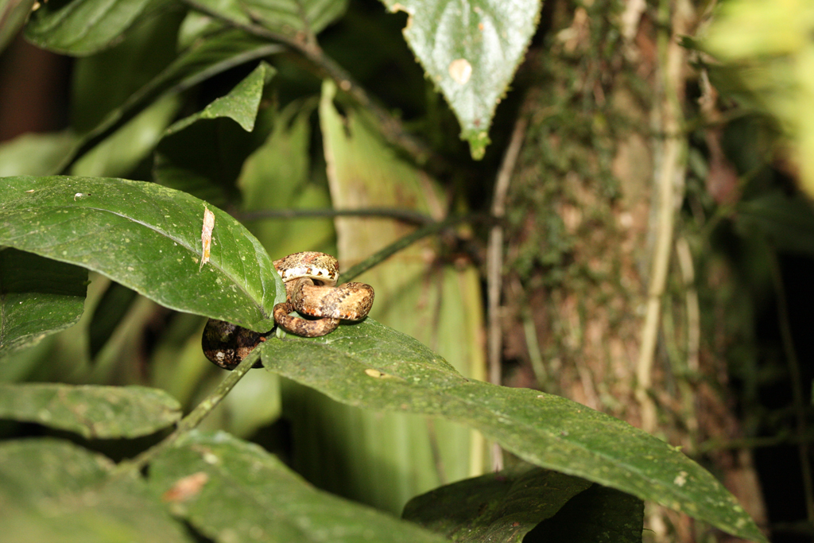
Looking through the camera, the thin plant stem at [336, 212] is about 27 cm away.
